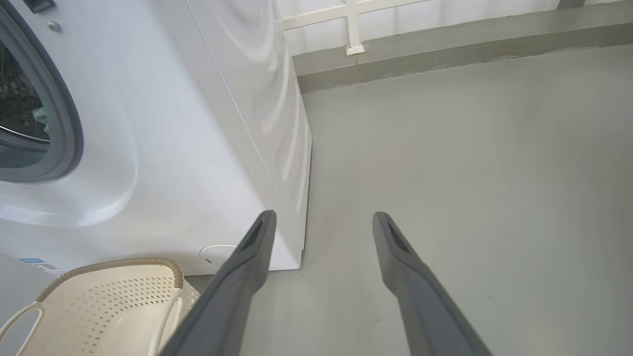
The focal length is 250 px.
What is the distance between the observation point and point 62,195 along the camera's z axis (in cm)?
30.5

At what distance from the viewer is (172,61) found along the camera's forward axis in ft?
0.516

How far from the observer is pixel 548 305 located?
290mm

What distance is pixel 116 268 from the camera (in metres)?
0.376

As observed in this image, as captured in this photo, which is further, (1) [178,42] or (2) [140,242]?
(2) [140,242]

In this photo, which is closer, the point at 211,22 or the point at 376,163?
the point at 211,22

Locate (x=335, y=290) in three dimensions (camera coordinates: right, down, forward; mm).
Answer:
(29, 168, 366)

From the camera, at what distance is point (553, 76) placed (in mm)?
549

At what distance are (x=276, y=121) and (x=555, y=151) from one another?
1.611 ft

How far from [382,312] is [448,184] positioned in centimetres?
24.8

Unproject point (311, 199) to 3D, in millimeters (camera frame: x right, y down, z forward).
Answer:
(-10, 42, 488)

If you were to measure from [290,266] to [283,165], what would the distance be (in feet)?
0.530

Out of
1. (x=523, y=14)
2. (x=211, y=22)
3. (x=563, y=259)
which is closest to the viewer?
(x=211, y=22)

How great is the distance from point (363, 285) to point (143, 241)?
0.327 metres

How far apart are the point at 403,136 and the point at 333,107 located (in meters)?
0.216

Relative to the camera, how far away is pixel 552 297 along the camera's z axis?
0.964 feet

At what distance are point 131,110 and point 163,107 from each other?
3.0cm

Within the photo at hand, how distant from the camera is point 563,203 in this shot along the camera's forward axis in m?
0.363

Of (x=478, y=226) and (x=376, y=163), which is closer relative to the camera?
(x=478, y=226)

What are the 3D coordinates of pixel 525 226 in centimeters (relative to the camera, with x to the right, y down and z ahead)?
(31.3, 7.3, 35.7)

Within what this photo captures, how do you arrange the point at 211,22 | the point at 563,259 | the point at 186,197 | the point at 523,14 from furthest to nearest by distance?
the point at 523,14, the point at 563,259, the point at 186,197, the point at 211,22

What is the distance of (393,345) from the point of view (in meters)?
0.305

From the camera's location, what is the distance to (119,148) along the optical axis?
226 mm
